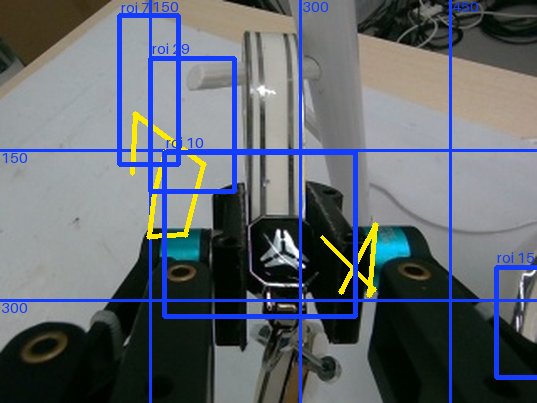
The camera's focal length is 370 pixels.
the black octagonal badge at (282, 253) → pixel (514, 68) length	130.7 cm
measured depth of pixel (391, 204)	23.4 cm
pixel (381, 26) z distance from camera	133.3 cm
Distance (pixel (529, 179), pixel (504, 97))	8.7 cm
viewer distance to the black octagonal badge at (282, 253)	9.2 cm
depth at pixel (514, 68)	111.7 cm
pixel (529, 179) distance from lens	23.4 cm
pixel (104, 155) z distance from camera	34.9 cm
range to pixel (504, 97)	28.9 cm
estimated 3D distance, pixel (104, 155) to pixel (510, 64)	121.6 cm
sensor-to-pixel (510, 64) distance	112.5 cm
